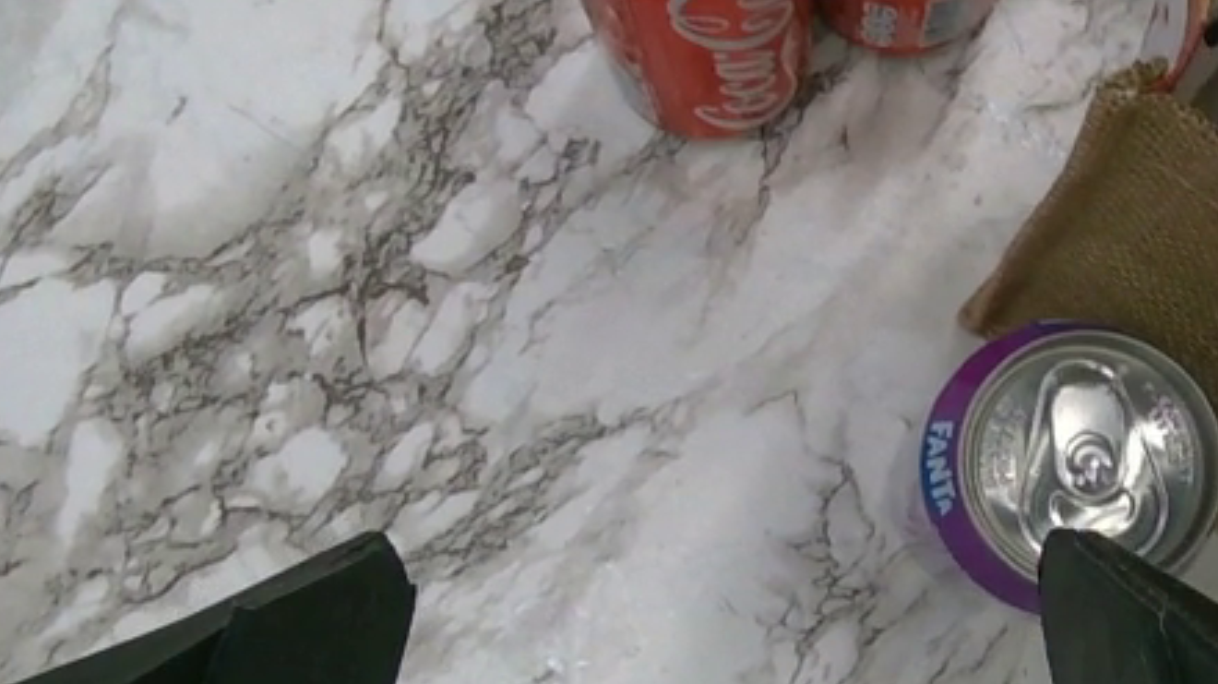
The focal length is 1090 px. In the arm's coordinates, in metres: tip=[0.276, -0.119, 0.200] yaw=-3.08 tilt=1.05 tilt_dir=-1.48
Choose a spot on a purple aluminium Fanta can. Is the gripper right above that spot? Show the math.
Purple aluminium Fanta can: pixel (1069, 422)
Spot straight below the gripper: (782, 587)
Error right in the image ≈ 0.064 m
Error up in the image ≈ 0.029 m
Image right, in the arm's axes = (cos(yaw), sin(yaw)) = (cos(-3.08), sin(-3.08)) = (-0.998, -0.062)
Image up, in the arm's axes = (-sin(yaw), cos(yaw)) = (0.062, -0.998)
Move = error right × image right + error up × image up = 0.064 × (-0.998, -0.062) + 0.029 × (0.062, -0.998) = (-0.062, -0.033) m
Target = tip + move = (0.276, -0.119) + (-0.062, -0.033) = (0.214, -0.152) m
Length of the move = √((-0.062)² + (-0.033)²) = 0.070 m
Lined up (within 0.02 m)? 0.070 ≥ 0.02, so no
